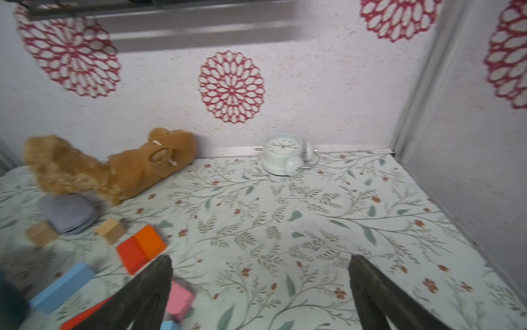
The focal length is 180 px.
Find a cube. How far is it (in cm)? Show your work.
Pixel: (110, 229)
Opposite edges: (103, 222), (118, 238)
Span in the image = sqrt((118 - 103)^2 + (238 - 222)^2) = 22 px
True span: about 3.9 cm
Distance from the camera = focal length * true span / span in the image = 180 * 3.9 / 22 = 31.9 cm
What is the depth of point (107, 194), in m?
0.385
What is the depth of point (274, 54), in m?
0.429
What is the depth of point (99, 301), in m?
0.273
